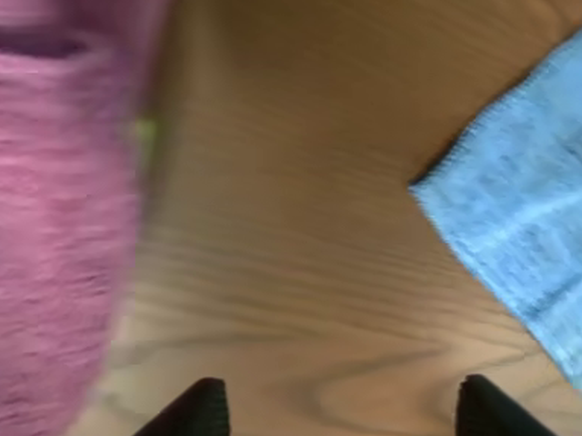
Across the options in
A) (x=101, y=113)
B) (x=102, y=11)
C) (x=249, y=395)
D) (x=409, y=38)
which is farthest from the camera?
(x=249, y=395)

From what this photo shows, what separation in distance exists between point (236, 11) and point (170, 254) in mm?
102

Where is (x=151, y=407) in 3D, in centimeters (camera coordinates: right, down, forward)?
(-6.9, 9.5, 25.1)

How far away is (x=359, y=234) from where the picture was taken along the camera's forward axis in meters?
0.243

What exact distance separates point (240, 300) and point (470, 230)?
0.417 ft

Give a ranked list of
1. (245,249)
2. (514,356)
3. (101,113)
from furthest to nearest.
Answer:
(514,356) → (245,249) → (101,113)

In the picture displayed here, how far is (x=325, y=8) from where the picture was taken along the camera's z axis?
0.192 metres

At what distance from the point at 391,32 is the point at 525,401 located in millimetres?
299

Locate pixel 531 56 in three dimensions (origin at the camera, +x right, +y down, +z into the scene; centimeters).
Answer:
(11.6, -7.8, 22.9)

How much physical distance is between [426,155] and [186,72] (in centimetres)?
11.7

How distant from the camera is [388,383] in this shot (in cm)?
29.9

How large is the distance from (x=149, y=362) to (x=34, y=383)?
0.093 m

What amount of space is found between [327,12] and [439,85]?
6.4cm

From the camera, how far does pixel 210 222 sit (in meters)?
0.217

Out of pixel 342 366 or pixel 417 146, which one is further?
pixel 342 366

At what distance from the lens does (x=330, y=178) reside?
0.225 metres

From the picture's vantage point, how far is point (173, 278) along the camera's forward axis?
0.223m

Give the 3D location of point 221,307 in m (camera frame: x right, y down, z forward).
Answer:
(-0.033, 0.043, 0.238)

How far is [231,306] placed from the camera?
239 millimetres

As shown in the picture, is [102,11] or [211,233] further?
[211,233]

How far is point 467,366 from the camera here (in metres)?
0.316

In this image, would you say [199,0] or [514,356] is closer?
[199,0]

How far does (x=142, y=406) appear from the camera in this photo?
0.249m
